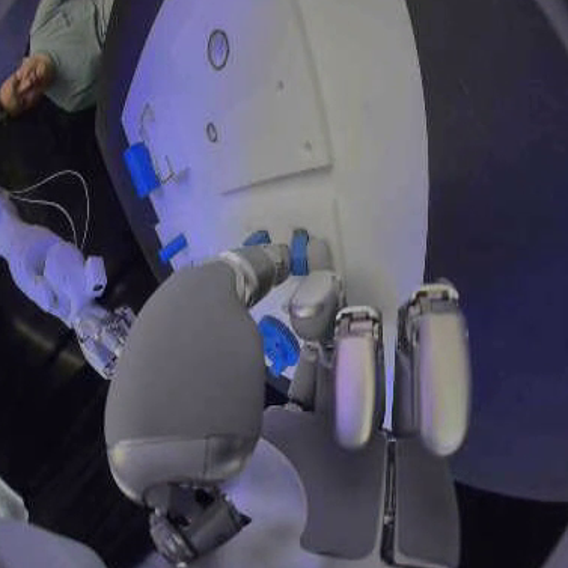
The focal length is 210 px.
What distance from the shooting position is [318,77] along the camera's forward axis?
8.3cm

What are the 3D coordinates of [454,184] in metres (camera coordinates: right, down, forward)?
(0.080, -0.038, 0.072)

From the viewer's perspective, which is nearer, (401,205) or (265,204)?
(401,205)

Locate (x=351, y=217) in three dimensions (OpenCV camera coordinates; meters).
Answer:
(0.040, -0.031, 0.114)

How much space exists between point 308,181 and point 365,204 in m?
0.037

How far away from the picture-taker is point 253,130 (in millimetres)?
114

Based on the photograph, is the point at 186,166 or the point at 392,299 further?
the point at 186,166

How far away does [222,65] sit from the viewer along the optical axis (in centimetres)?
10.0

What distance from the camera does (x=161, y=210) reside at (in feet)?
0.896

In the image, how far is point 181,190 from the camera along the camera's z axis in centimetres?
21.2

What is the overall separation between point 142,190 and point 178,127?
0.372 ft

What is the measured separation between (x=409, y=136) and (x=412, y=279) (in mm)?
64

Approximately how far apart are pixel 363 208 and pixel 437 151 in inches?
1.85

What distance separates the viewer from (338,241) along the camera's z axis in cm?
12.4

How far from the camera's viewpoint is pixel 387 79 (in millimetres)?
67

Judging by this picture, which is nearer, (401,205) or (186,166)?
(401,205)

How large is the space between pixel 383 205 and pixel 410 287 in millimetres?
43

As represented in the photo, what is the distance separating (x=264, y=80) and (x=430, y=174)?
0.096 meters

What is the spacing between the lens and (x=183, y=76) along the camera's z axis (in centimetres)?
11.9

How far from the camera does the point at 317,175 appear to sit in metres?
0.114

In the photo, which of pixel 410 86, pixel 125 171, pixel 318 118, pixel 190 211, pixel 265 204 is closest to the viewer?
pixel 410 86

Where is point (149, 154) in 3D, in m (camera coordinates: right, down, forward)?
(-0.176, -0.139, 0.214)

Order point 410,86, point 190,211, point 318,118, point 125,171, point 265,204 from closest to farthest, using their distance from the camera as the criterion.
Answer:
point 410,86, point 318,118, point 265,204, point 190,211, point 125,171
